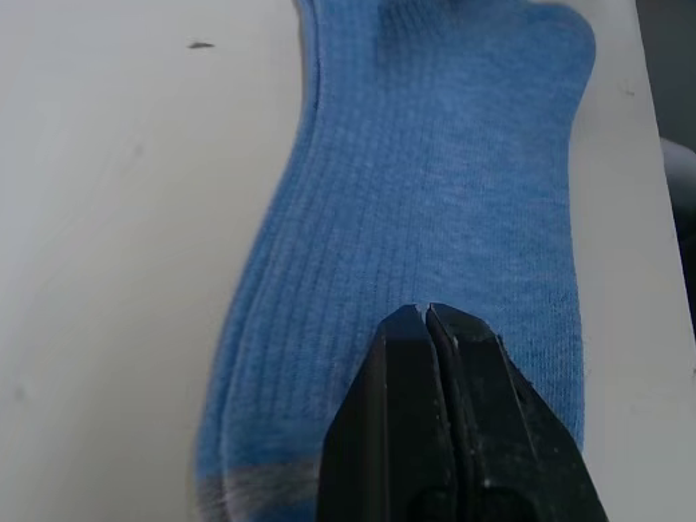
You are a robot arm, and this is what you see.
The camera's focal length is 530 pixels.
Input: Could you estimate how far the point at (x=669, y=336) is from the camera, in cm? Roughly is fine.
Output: Roughly 13 centimetres.
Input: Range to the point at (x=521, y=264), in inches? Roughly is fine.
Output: Roughly 5 inches.
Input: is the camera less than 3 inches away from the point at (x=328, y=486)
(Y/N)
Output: Y.
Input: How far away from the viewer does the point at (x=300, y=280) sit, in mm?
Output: Roughly 116 millimetres.
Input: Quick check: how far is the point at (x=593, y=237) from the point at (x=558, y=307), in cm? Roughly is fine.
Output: Roughly 3 centimetres.
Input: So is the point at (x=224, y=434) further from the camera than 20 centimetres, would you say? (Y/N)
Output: N.
